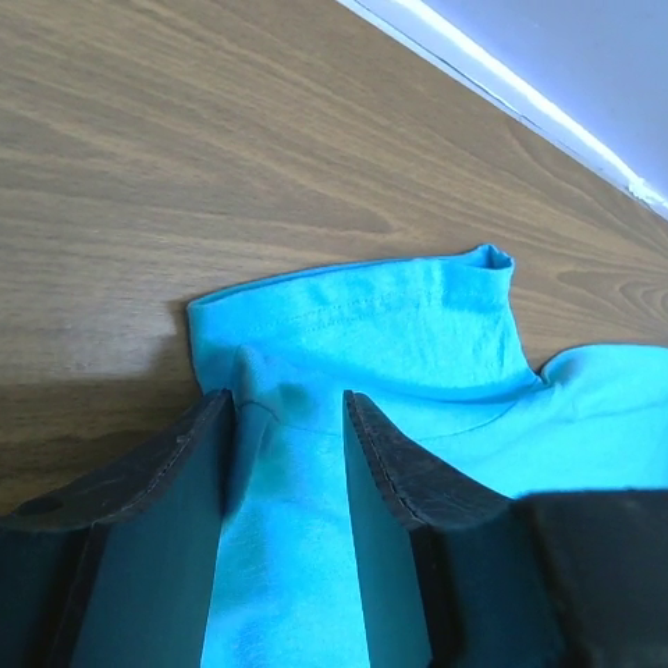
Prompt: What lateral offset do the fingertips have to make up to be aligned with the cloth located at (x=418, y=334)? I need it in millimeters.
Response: 49 right

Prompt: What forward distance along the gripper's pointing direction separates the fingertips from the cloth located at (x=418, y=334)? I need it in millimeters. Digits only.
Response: 56

